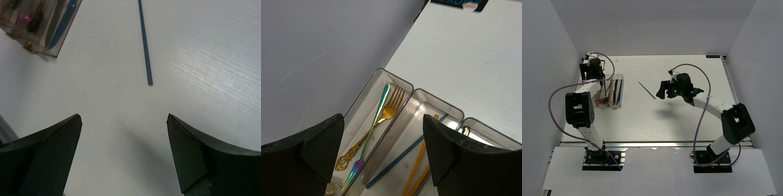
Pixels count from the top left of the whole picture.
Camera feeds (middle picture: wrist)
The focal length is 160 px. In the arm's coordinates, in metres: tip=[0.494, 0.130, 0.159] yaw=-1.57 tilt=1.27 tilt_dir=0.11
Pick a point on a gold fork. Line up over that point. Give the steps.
Gold fork: pixel (390, 107)
Where the gripper would land: (412, 137)
Gap right in the image ≈ -0.037 m
Gap up in the image ≈ 0.057 m
Image right, in the arm's axes = (cos(yaw), sin(yaw)) = (cos(-1.57), sin(-1.57)) = (0.001, -1.000)
Image up, in the arm's axes = (-sin(yaw), cos(yaw)) = (1.000, 0.001)
Move = gap right · image right + gap up · image up = -0.037 · (0.001, -1.000) + 0.057 · (1.000, 0.001) = (0.057, 0.037) m
Goal = tip + move = (0.494, 0.130) + (0.057, 0.037) = (0.551, 0.167) m
Length of the move = √(0.057² + 0.037²) = 0.068 m
Lined up already (within 0.02 m)? 0.068 ≥ 0.02, so no
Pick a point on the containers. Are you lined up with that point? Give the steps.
Containers: pixel (402, 112)
Where the gripper would land: (412, 137)
Gap right in the image ≈ -0.004 m
Gap up in the image ≈ 0.030 m
Image right, in the arm's axes = (cos(yaw), sin(yaw)) = (cos(-1.57), sin(-1.57)) = (0.001, -1.000)
Image up, in the arm's axes = (-sin(yaw), cos(yaw)) = (1.000, 0.001)
Move = gap right · image right + gap up · image up = -0.004 · (0.001, -1.000) + 0.030 · (1.000, 0.001) = (0.030, 0.004) m
Goal = tip + move = (0.494, 0.130) + (0.030, 0.004) = (0.524, 0.134) m
Length of the move = √(0.030² + 0.004²) = 0.030 m
Lined up (within 0.02 m)? 0.030 ≥ 0.02, so no
